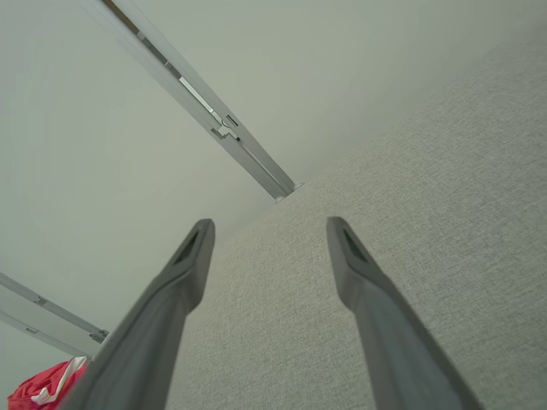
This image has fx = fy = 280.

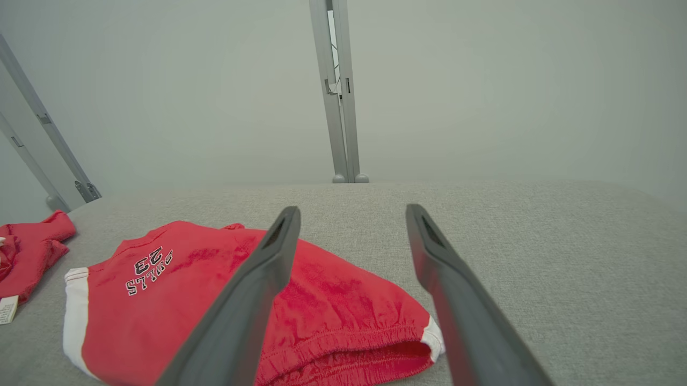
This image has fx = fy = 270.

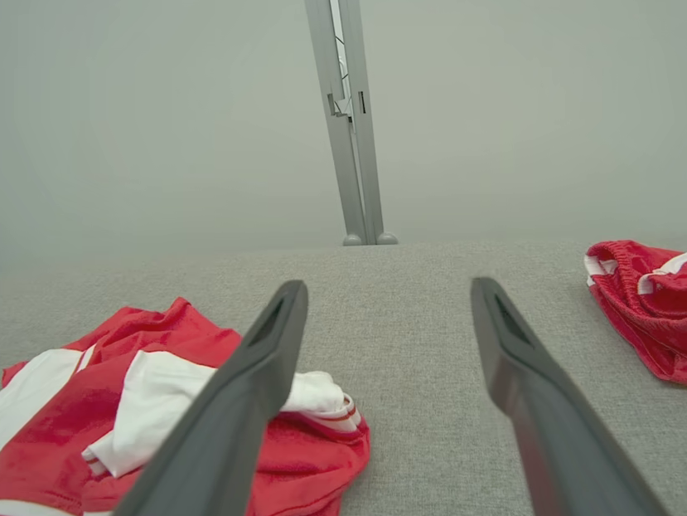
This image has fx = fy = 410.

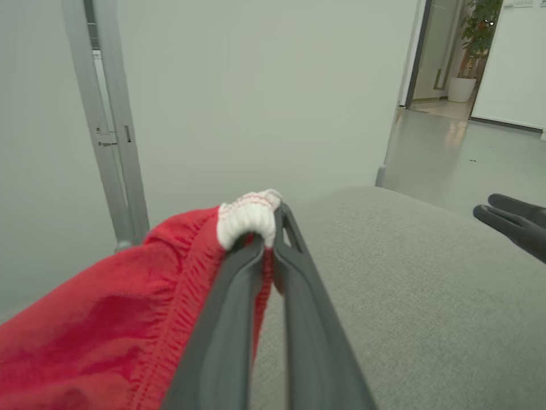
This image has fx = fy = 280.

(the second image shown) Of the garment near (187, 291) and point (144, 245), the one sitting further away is point (144, 245).
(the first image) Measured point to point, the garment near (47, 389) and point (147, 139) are five hundred fifty-four millimetres apart.
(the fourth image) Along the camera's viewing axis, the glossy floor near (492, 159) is two thousand six hundred sixty-eight millimetres out.
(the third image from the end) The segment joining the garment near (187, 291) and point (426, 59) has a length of six hundred sixteen millimetres.
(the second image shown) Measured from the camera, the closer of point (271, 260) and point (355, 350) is point (271, 260).
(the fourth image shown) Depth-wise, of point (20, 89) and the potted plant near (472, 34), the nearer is point (20, 89).
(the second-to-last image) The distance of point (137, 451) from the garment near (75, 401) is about seventy-six millimetres.
